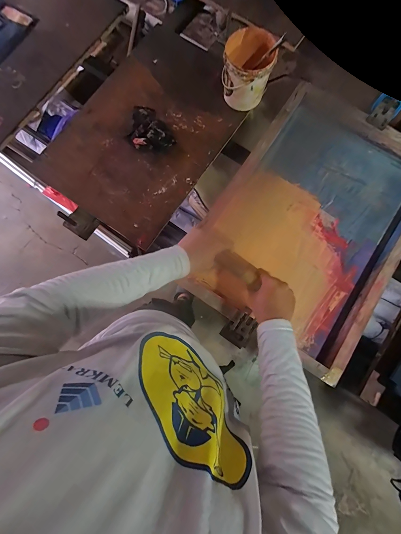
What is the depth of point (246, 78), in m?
0.59
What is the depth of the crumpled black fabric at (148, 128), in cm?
66.8
